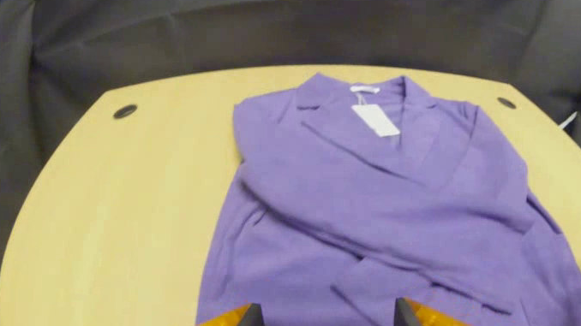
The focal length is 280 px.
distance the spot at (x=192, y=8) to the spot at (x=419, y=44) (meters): 0.592
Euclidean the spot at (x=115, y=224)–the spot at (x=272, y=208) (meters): 0.215
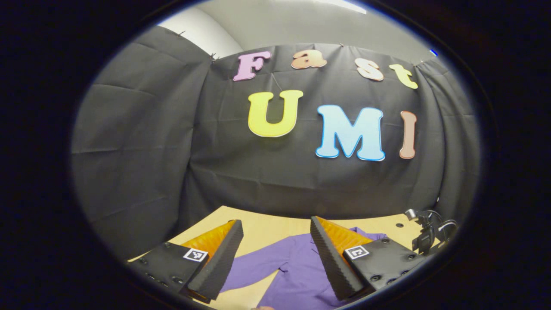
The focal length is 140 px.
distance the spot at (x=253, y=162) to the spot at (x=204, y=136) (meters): 0.533
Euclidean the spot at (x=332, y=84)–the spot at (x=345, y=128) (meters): 0.377
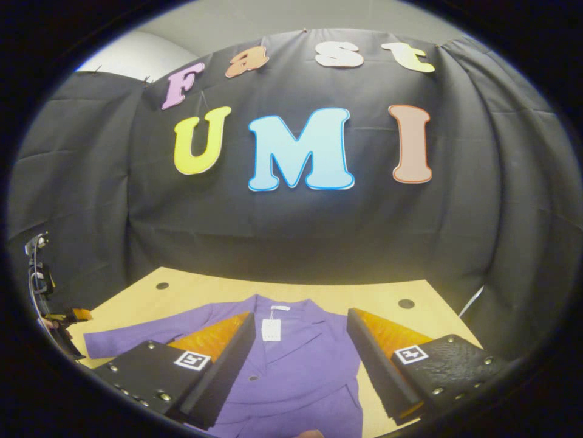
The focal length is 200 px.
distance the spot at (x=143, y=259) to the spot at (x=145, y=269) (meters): 0.069
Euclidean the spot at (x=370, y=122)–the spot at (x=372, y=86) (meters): 0.188
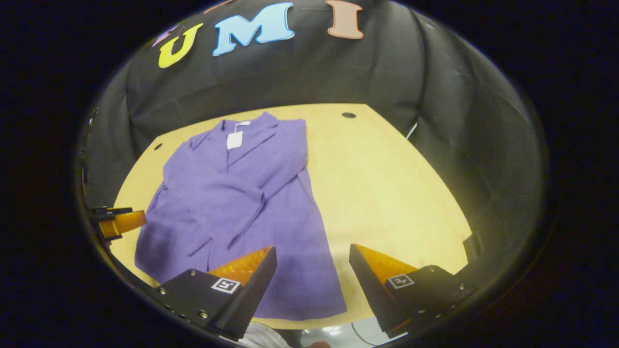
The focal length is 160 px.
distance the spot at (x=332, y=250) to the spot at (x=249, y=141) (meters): 0.369
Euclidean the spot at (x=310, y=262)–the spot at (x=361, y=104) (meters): 0.733
